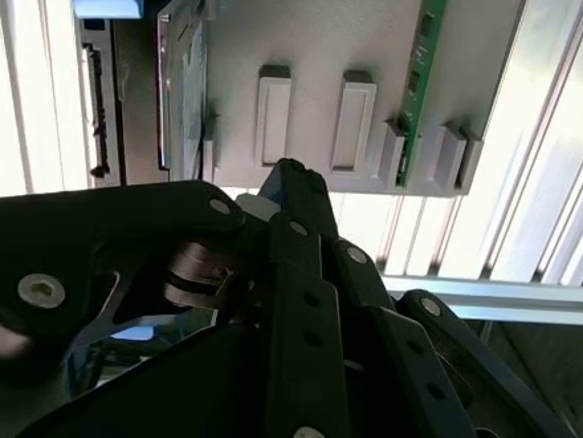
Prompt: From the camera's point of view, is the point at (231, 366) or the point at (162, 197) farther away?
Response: point at (162, 197)

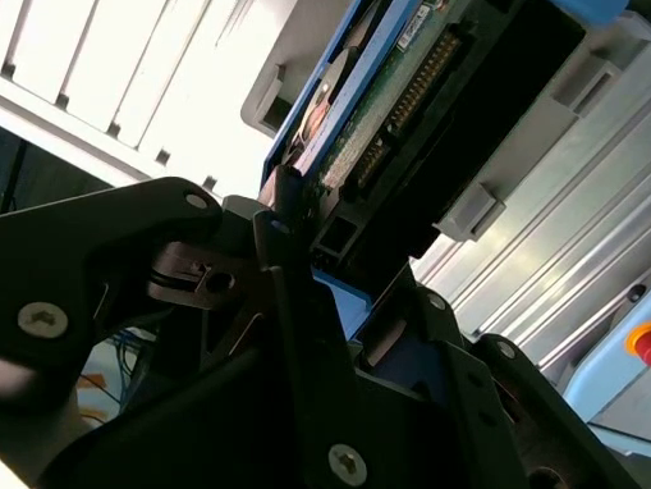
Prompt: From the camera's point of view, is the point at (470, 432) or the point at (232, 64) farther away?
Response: point at (232, 64)

